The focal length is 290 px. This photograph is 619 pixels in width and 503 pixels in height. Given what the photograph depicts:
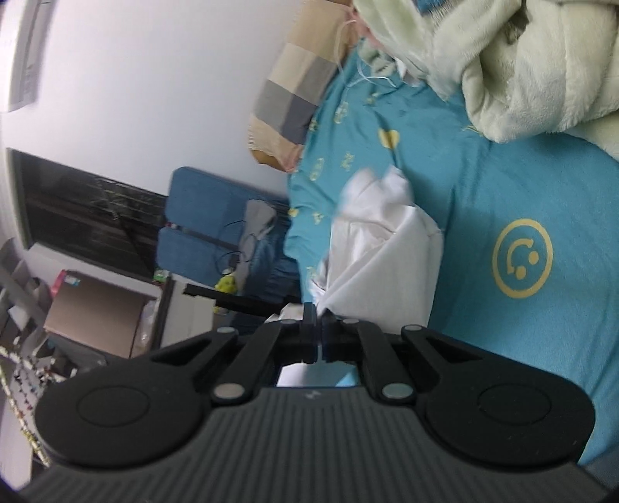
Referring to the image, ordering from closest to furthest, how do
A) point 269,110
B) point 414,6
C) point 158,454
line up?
1. point 158,454
2. point 414,6
3. point 269,110

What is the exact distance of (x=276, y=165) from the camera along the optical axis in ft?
4.064

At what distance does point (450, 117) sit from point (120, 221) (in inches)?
76.06

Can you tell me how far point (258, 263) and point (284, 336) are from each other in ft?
3.838

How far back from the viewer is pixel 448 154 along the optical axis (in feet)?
1.203

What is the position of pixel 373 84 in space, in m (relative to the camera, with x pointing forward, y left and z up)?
(0.644, -0.148, 0.399)

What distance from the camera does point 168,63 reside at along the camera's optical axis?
1.007 meters

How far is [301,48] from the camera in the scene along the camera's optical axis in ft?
2.897

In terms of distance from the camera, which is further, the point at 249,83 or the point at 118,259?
the point at 118,259

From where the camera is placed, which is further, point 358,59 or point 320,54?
point 320,54

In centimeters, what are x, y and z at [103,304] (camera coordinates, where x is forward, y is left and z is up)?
(170.0, 159.9, -47.1)

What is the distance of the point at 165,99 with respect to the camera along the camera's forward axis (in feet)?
3.667

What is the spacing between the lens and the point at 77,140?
1.125 meters

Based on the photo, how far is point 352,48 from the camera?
811mm

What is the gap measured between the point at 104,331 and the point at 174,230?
100.4cm

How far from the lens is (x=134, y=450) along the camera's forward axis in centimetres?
3.2

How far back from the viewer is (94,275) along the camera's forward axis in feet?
5.878

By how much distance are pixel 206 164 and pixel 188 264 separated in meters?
0.614

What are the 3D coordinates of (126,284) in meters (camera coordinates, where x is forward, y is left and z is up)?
(1.901, 1.491, -0.338)

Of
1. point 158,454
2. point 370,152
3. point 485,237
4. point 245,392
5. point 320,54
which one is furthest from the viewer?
point 320,54

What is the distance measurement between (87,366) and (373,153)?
2.476 m

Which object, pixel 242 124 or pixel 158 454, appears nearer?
pixel 158 454

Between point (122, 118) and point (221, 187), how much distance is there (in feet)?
2.217
